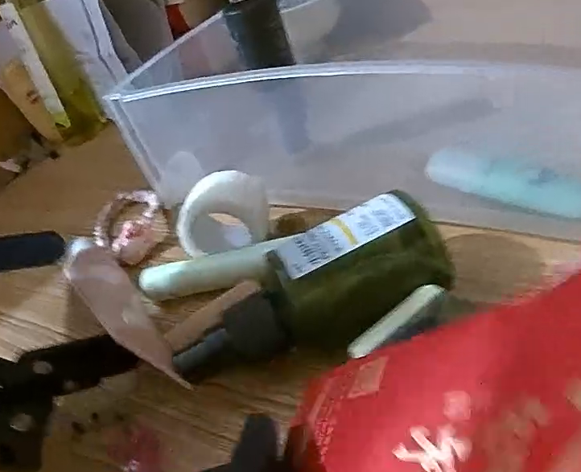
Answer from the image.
Prompt: depth from camera for pixel (88, 208)
A rough figure will do.
Response: Approximately 331 mm.

Prompt: Distance of pixel (266, 348) from the lens? A rough figure will do.
Response: Approximately 162 mm.

Prompt: Depth estimate for pixel (441, 470), please. A rough figure will do.
Response: Approximately 69 mm.

Prompt: Going by depth from the camera, is pixel (132, 445) the nearer one relative to pixel (499, 54)? Return a boolean.
Response: True

Prompt: At what distance from the camera does pixel (464, 285) appear? A rough figure will do.
Response: Approximately 176 mm.

Prompt: From this vantage point, how far off is pixel (301, 129)? A rough figure will do.
Response: Approximately 202 mm.

